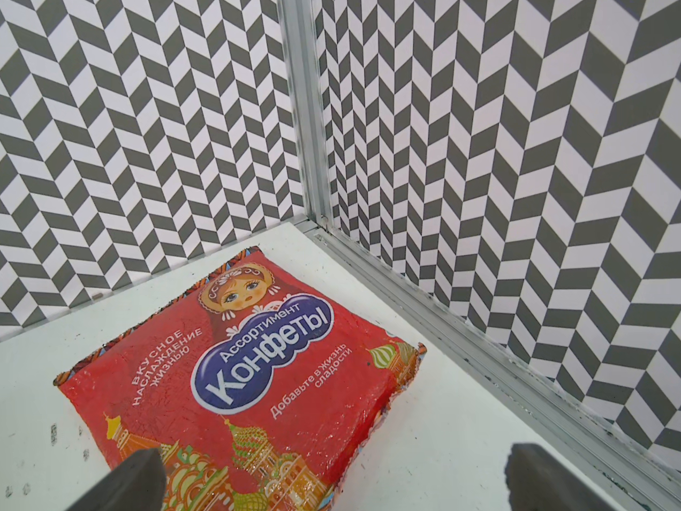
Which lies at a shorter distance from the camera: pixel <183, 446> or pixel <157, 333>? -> Pixel <183, 446>
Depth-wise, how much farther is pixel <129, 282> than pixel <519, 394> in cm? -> 12.2 cm
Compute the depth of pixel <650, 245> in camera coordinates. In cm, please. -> 25.8 cm
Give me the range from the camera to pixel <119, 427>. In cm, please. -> 24.6 cm
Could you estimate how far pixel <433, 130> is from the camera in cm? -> 36.2 cm
